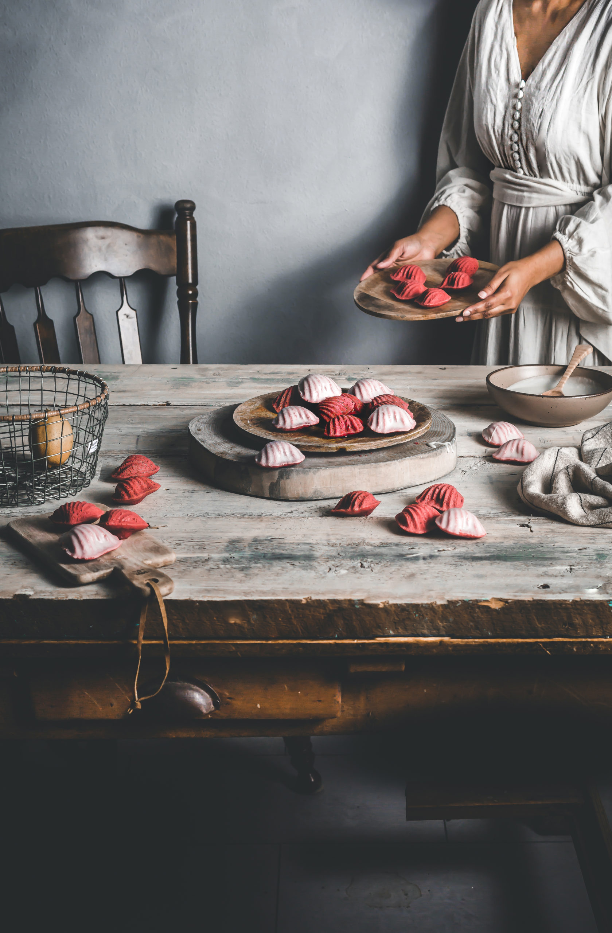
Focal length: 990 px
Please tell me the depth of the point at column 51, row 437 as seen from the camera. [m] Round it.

About 1.45 meters from the camera.

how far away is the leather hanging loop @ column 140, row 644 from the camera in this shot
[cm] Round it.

Estimated at 120 centimeters.

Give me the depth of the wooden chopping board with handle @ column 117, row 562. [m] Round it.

Depth: 1.27 meters.

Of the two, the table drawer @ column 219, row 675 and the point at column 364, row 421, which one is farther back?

My answer is the point at column 364, row 421.

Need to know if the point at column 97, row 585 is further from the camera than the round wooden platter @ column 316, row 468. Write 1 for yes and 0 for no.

0

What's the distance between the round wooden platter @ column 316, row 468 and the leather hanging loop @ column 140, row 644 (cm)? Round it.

approx 40 centimeters

